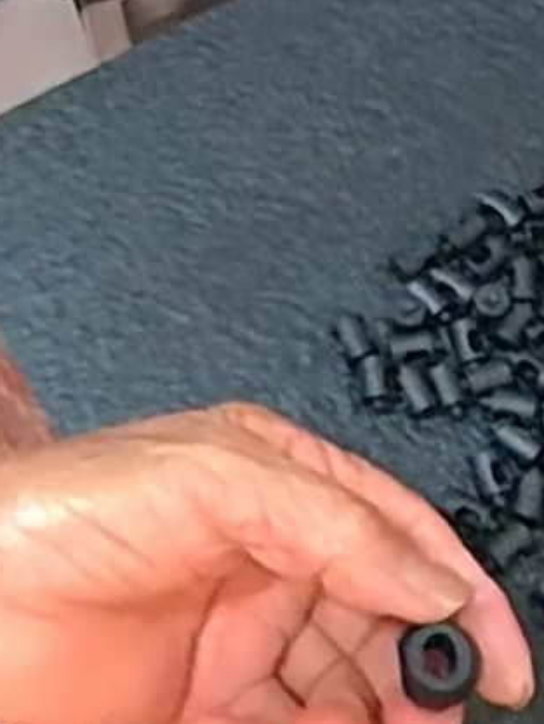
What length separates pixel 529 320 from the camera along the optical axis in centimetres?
33.9

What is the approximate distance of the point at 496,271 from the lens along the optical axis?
0.346 m

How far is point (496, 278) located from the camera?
34.5cm

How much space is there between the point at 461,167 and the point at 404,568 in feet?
0.485

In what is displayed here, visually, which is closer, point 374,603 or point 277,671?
point 374,603

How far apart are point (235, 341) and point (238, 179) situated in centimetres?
5.0

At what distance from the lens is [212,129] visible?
37.0 cm

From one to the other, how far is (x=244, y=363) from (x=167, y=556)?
0.335 feet

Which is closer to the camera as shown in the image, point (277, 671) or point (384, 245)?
point (277, 671)

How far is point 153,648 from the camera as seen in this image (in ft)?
0.898

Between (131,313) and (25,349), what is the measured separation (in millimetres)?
31

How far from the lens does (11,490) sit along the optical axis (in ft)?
0.842

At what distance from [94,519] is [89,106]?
6.66 inches

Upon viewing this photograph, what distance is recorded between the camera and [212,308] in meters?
0.351

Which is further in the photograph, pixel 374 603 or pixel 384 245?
pixel 384 245

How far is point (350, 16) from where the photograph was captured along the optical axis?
38.6cm

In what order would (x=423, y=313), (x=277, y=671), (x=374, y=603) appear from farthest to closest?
(x=423, y=313) → (x=277, y=671) → (x=374, y=603)

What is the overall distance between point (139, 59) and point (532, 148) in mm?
126

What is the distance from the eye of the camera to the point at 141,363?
0.347 metres

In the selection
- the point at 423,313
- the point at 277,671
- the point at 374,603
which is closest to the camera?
the point at 374,603

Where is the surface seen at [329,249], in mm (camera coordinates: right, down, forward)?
(17, -33, 353)

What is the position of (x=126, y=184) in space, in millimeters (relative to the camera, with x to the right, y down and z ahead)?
(-43, -53, 367)

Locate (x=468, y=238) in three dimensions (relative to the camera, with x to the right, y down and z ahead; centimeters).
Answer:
(5.7, -3.6, 35.1)
